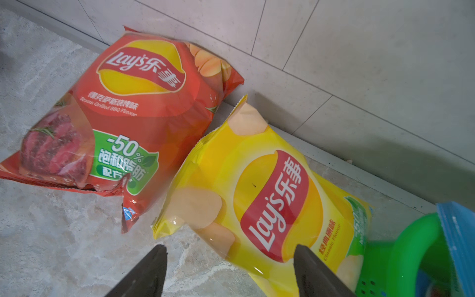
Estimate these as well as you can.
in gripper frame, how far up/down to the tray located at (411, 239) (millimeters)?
22 mm down
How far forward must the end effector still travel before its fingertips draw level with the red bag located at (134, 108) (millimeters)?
79 mm
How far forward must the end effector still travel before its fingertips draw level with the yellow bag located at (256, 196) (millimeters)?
45 mm
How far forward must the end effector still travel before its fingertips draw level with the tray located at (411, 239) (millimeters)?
26 mm
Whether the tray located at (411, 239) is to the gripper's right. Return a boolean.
true
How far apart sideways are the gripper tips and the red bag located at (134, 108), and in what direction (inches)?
3.3 in to the left
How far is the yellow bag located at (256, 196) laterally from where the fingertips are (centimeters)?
2.0 cm to the right
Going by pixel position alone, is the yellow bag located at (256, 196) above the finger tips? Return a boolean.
true
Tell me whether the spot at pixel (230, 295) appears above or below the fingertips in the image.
below
